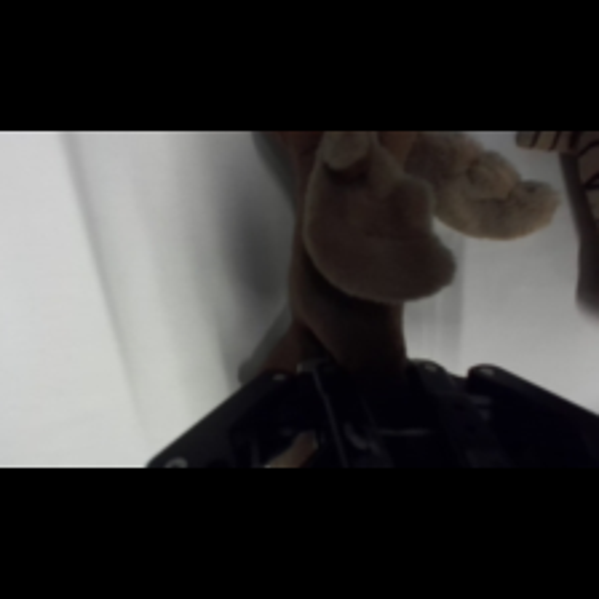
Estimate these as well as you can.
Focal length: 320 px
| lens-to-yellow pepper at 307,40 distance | Not in view |
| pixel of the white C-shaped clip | Not found |
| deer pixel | 367,233 |
